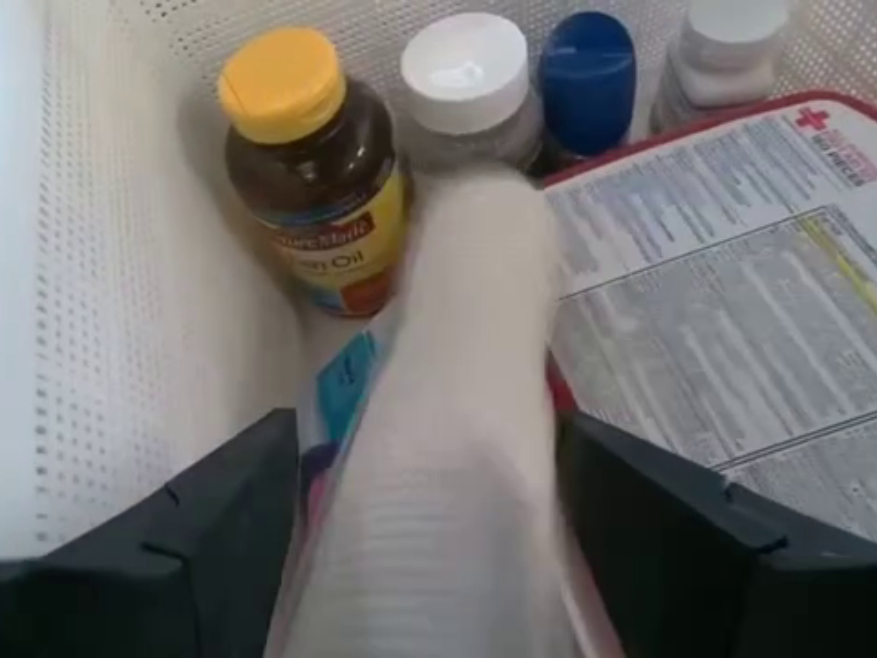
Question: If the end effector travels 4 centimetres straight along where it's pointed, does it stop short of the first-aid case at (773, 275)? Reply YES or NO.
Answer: YES

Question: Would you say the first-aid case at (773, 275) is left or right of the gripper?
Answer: right

